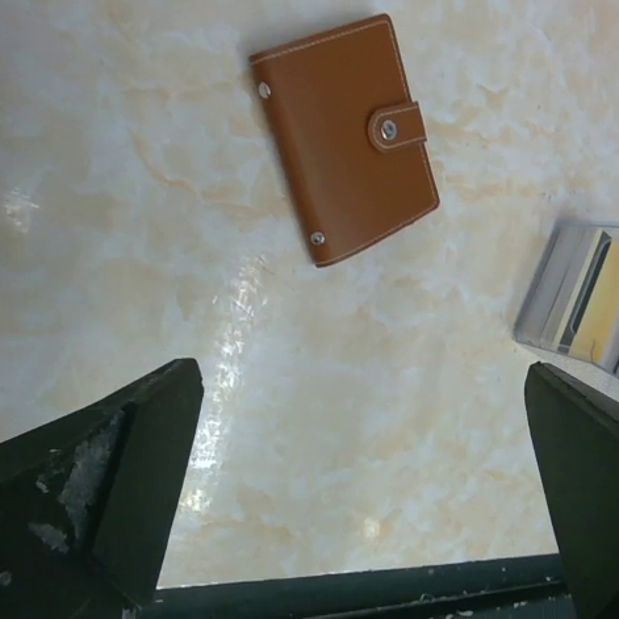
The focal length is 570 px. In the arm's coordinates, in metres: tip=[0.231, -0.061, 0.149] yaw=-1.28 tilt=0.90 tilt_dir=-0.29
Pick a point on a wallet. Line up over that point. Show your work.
Wallet: pixel (343, 116)
Where the gripper would land: (189, 308)
Offset right in the image ≈ 0.073 m
Offset up in the image ≈ 0.089 m
Image right, in the arm's axes = (cos(yaw), sin(yaw)) = (cos(-1.28), sin(-1.28)) = (0.287, -0.958)
Image up, in the arm's axes = (-sin(yaw), cos(yaw)) = (0.958, 0.287)
Move = offset right × image right + offset up × image up = 0.073 × (0.287, -0.958) + 0.089 × (0.958, 0.287) = (0.106, -0.044) m
Target = tip + move = (0.231, -0.061) + (0.106, -0.044) = (0.337, -0.105) m
Distance to move = √(0.106² + (-0.044)²) = 0.115 m
Lined up before moving (within 0.02 m)? 0.115 ≥ 0.02, so no
